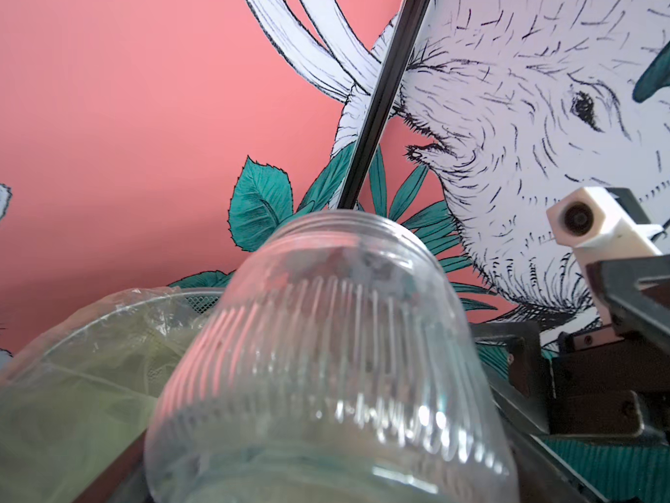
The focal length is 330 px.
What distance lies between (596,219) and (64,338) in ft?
1.167

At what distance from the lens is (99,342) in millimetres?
240

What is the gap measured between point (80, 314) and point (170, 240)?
28.6cm

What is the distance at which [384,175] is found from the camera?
743 millimetres

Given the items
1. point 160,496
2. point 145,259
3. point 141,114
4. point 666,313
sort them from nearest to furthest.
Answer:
point 160,496, point 666,313, point 141,114, point 145,259

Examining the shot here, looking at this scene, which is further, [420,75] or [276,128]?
[420,75]

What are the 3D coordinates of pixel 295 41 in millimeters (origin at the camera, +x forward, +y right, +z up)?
(476, -60, 291)

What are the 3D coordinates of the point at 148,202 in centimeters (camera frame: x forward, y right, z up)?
(44.0, -25.6, 6.3)

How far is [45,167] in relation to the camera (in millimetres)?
331

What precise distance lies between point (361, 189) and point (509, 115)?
1.124 ft

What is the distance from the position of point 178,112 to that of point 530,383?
0.448 meters

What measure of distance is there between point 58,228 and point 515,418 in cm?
47.9

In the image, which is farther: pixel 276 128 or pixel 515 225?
pixel 515 225

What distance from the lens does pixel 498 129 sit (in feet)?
1.873

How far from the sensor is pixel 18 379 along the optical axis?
0.644 feet

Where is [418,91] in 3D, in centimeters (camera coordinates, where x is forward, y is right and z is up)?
(64.2, 16.2, 29.5)

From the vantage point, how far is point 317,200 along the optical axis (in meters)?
0.745

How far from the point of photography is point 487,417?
6.9 cm

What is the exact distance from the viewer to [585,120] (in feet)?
1.614

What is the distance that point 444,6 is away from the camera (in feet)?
1.871

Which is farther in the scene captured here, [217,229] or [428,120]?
[428,120]

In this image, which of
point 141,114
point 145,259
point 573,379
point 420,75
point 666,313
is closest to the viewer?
point 666,313

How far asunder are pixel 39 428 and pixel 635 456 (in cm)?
81.6
